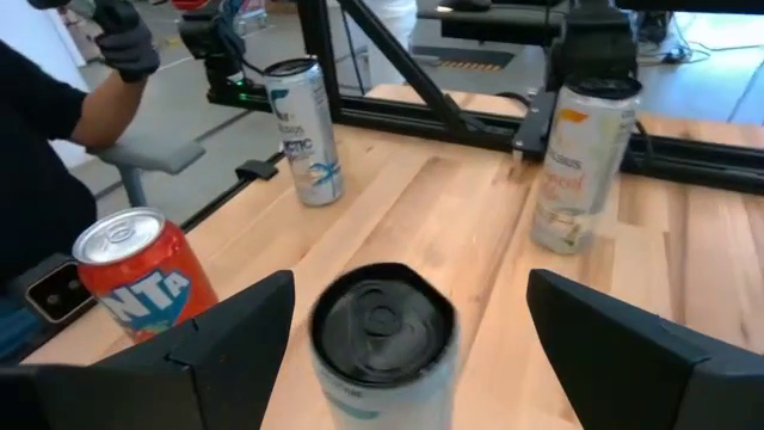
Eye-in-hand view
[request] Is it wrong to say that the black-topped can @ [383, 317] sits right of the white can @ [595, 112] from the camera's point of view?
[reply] yes
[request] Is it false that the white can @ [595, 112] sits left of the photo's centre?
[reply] yes
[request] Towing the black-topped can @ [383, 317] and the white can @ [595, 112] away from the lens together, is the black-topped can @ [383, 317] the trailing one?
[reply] yes
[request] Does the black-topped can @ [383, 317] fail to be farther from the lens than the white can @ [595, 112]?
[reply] yes
